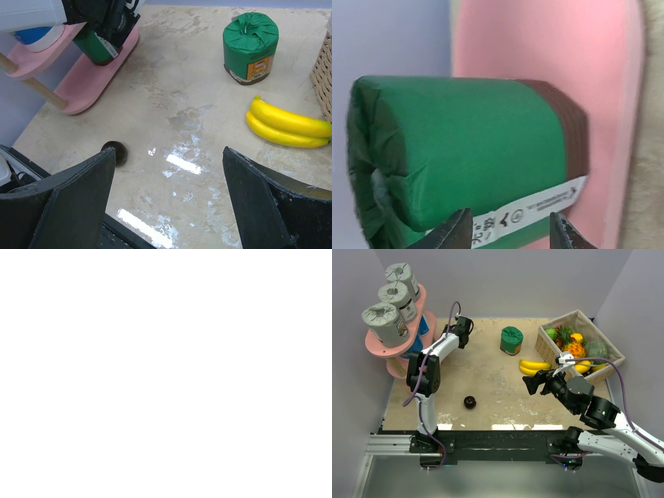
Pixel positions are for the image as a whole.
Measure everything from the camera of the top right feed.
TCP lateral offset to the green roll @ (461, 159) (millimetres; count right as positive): -19
